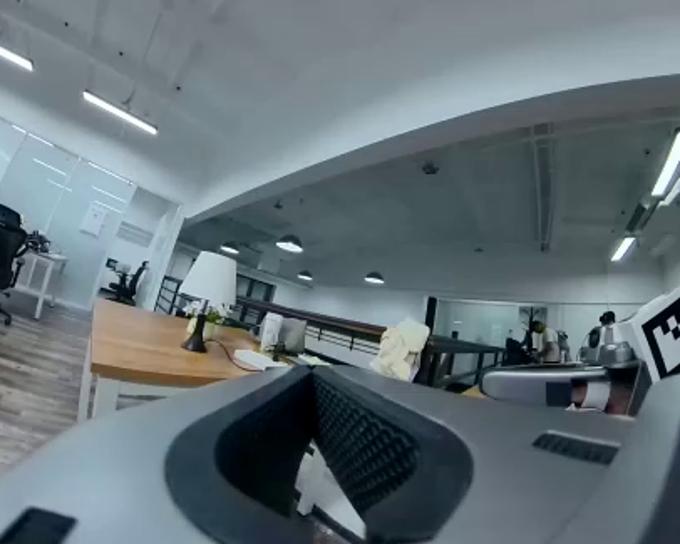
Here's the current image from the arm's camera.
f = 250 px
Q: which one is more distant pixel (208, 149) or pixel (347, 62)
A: pixel (208, 149)
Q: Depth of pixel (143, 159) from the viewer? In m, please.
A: around 3.38 metres
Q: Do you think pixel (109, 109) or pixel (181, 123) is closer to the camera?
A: pixel (109, 109)
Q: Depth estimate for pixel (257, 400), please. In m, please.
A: around 0.08 metres
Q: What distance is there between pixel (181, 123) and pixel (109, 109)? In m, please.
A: around 1.43 metres
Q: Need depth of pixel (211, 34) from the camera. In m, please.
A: around 1.97 metres
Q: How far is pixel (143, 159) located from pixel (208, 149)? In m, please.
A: around 1.26 metres
